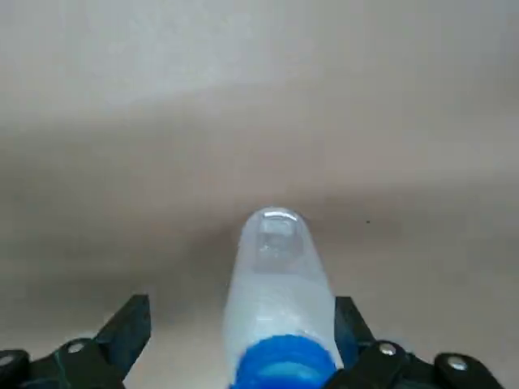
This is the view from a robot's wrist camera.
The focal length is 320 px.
### what correction lines the end effector up with the blue cap located at (285, 361)? horizontal and vertical
Use a full sentence.
Relative to where the gripper currently aims, the blue cap located at (285, 361) lies 2cm to the right and 5cm down.

### How far away does the blue cap located at (285, 361) sit from the point where this was shot? Use a full sentence.
Seen from the camera, the blue cap located at (285, 361) lies at a depth of 19cm.

